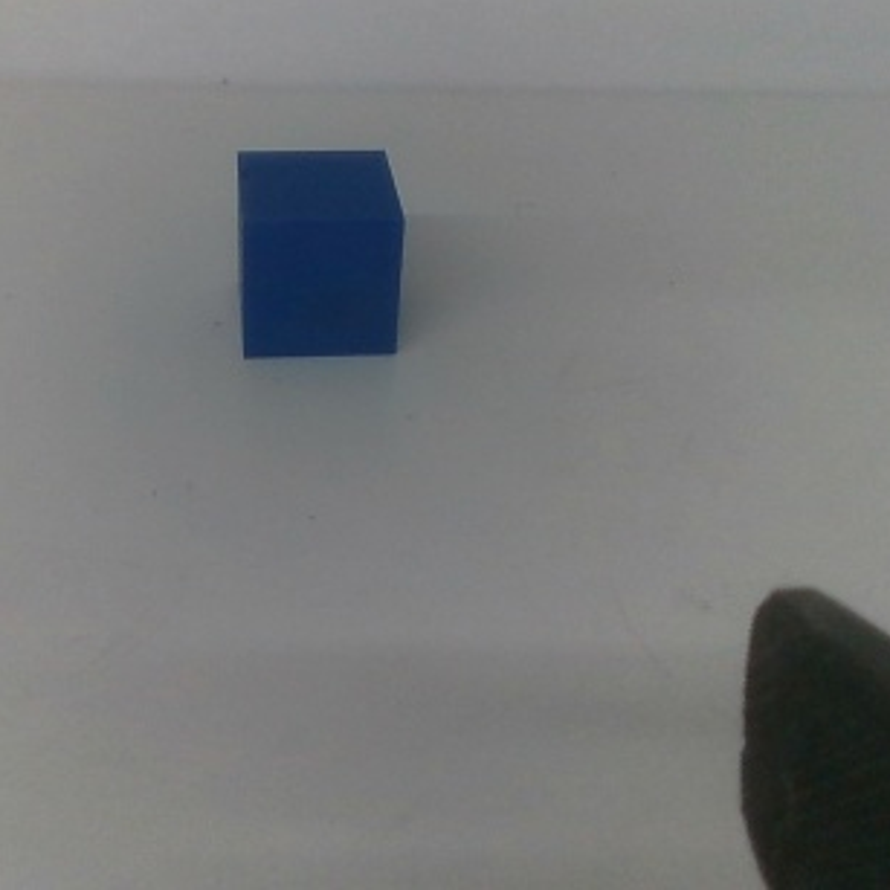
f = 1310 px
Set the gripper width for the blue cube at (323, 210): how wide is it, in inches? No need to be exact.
roughly 2in
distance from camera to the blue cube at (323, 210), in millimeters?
roughly 409mm
